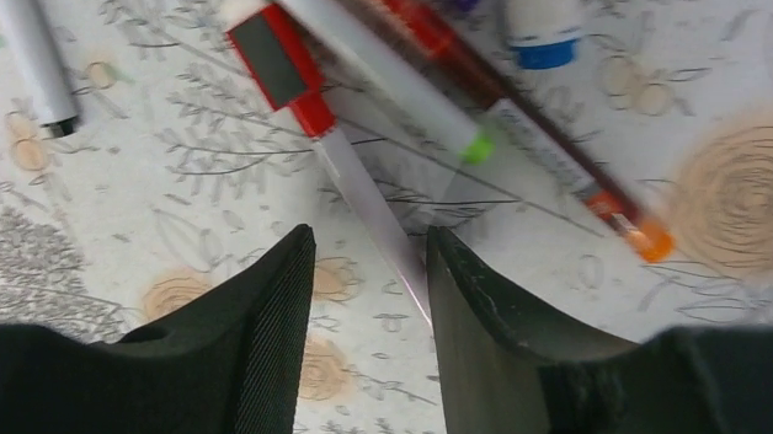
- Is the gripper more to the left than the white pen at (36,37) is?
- No.
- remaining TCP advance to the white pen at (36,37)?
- 4.4cm.
